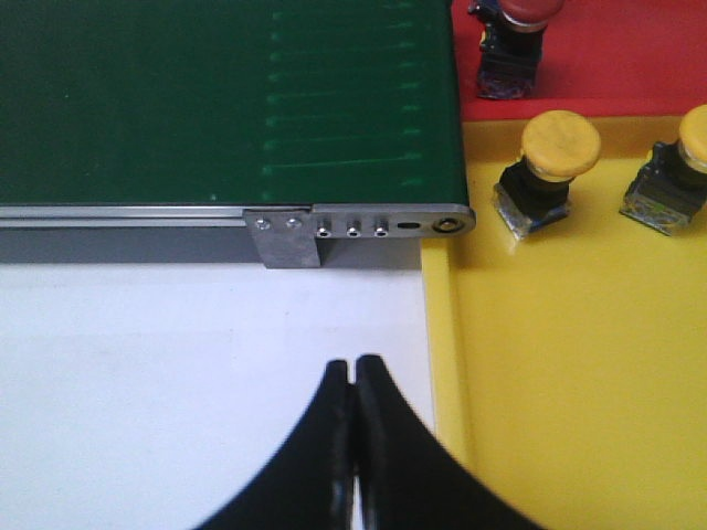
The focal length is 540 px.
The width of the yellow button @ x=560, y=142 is 3.7 cm.
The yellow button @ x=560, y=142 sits 26.5 cm from the camera.
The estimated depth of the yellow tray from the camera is 30.3 cm.
